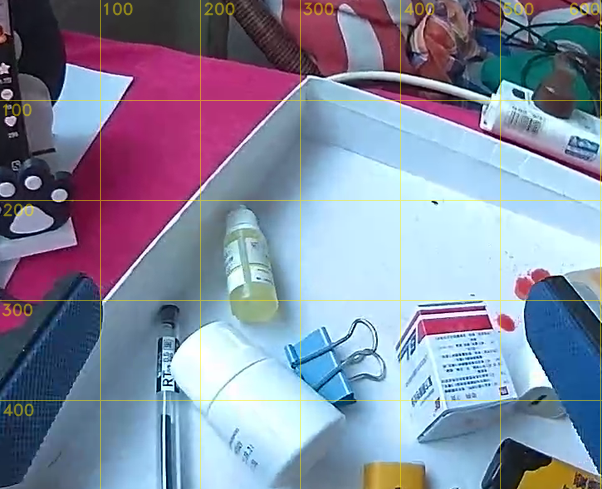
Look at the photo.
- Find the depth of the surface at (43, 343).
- 87 mm.
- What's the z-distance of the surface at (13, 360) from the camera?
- Roughly 79 mm from the viewpoint.
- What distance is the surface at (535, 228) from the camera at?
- Its depth is about 293 mm.
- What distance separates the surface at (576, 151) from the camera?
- I'd estimate 330 mm.
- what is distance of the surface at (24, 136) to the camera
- Looks like 203 mm.
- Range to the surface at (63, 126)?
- Somewhere near 288 mm.
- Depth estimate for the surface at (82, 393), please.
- Close to 171 mm.
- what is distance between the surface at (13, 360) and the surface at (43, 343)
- Close to 9 mm.
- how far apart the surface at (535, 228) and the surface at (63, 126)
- Looks like 299 mm.
